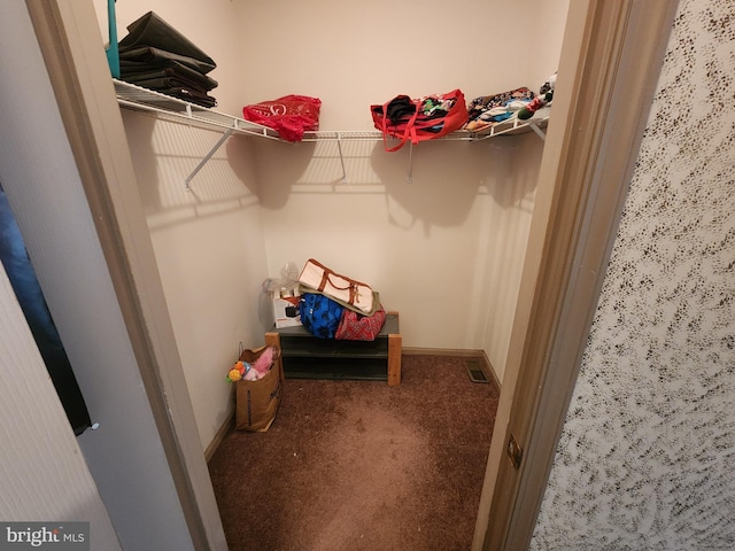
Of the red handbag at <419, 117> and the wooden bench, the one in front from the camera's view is the red handbag.
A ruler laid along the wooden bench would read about 0.77 m.
